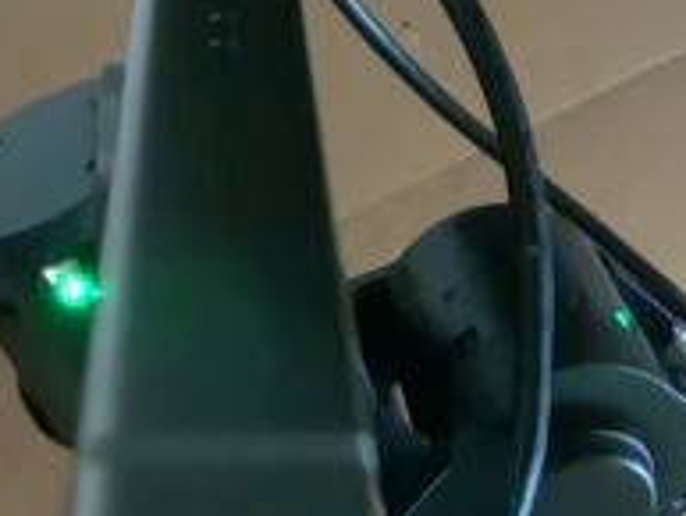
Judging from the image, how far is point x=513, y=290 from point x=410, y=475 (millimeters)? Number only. 48
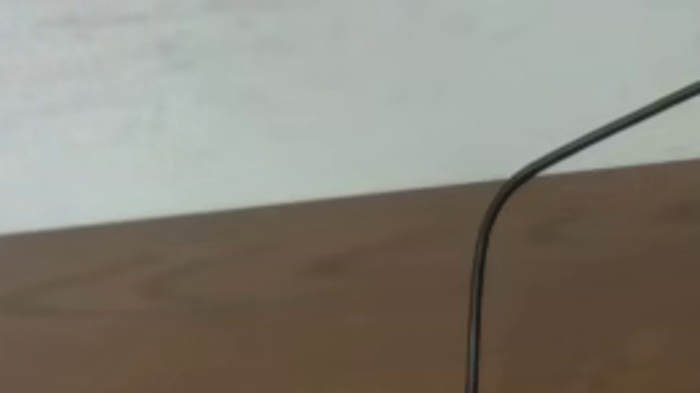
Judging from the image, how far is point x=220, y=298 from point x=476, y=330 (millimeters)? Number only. 201
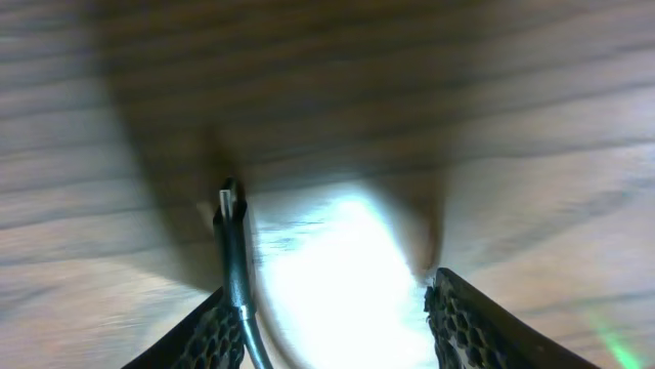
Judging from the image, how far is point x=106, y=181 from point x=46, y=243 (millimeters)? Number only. 25
